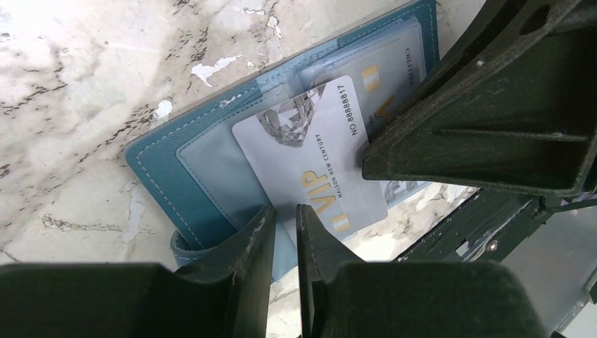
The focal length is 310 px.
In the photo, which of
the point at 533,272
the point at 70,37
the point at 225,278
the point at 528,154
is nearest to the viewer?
the point at 225,278

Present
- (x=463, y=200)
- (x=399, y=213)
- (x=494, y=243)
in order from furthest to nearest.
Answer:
(x=494, y=243) > (x=463, y=200) > (x=399, y=213)

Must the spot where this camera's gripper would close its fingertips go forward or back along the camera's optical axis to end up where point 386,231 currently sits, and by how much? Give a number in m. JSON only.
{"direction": "forward", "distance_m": 0.064}

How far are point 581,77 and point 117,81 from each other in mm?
158

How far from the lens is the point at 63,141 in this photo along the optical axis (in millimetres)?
102

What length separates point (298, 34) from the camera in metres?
0.131

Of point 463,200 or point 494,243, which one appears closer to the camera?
point 463,200

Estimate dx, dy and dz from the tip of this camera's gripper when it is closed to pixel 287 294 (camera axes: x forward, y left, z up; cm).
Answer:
(3.6, 0.1, -5.5)

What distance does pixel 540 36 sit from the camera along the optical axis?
9.1cm

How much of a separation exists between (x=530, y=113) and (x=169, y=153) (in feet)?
0.449

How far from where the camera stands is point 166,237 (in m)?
0.133

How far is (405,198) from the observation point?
19.1cm

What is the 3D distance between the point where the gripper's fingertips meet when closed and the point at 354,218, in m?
0.042

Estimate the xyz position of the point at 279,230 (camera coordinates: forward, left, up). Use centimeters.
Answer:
(15.5, 1.1, -3.0)

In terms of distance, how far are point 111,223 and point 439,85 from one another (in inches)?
5.71

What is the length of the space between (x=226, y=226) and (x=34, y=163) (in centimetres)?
7.2

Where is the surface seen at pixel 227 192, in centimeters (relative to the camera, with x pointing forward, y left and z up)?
(13.5, 3.3, -0.9)

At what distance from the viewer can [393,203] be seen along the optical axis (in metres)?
0.187

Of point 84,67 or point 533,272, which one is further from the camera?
point 533,272

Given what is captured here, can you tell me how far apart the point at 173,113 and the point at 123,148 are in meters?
0.022

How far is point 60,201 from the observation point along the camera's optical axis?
0.108 metres

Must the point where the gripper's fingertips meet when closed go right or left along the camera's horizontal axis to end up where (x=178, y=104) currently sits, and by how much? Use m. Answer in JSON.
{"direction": "left", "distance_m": 0.040}

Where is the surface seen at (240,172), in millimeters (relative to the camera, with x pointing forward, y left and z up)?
(135, 27, 0)

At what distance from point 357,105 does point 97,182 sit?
110 mm

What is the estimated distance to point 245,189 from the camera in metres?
0.138

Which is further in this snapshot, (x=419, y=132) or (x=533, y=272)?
(x=533, y=272)

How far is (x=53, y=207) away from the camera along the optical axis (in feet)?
0.353
